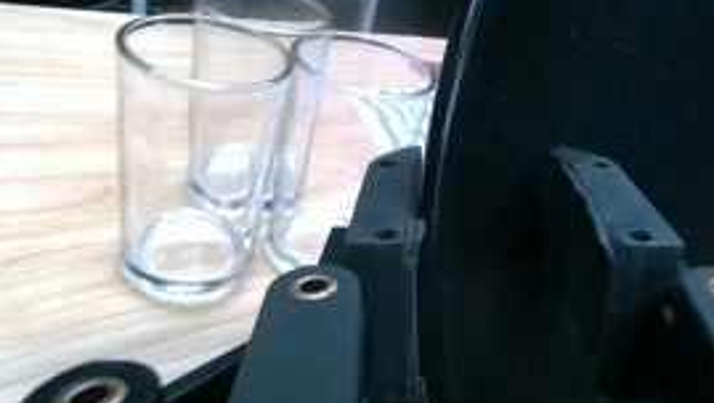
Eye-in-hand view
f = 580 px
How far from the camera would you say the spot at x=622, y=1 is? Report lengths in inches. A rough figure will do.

4 inches

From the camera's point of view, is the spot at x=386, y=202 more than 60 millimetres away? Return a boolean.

true

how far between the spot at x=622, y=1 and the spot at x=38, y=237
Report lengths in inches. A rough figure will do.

10 inches

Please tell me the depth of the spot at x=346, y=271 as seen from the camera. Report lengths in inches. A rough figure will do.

3 inches

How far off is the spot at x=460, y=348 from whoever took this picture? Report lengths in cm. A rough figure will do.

9 centimetres

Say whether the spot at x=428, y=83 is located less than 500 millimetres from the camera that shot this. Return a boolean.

true

